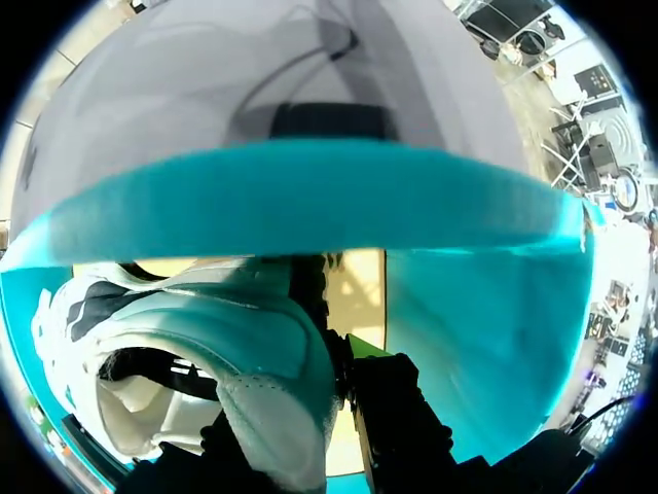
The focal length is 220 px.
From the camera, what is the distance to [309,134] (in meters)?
0.150

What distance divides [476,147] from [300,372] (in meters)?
0.242

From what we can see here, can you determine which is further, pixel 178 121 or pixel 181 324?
pixel 178 121

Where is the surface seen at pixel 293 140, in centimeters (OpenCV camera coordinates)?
(-2.6, -8.5, 14.9)

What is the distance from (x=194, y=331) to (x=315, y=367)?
0.042 m

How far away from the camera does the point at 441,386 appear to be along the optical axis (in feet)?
0.256

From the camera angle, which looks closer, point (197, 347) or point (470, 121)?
point (197, 347)

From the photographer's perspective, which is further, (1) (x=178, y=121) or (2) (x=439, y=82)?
(2) (x=439, y=82)

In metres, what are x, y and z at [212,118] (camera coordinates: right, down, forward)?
(-0.098, -0.113, 0.141)

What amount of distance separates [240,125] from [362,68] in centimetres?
12.8

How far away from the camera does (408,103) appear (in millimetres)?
157

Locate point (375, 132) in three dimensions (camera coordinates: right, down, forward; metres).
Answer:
(0.039, -0.097, 0.155)

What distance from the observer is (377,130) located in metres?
0.155

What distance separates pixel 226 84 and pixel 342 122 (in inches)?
4.61

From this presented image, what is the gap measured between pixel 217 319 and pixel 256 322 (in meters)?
0.013

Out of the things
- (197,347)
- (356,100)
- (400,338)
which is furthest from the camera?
(356,100)

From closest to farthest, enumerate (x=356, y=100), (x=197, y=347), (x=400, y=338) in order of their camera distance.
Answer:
(x=197, y=347) → (x=400, y=338) → (x=356, y=100)

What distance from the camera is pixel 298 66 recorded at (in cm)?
14.6

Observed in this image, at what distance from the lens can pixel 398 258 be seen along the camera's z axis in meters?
0.133

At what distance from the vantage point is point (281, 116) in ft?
0.483

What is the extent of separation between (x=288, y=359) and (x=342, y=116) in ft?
0.562

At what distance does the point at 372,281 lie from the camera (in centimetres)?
15.4

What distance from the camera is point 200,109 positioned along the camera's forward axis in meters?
0.139
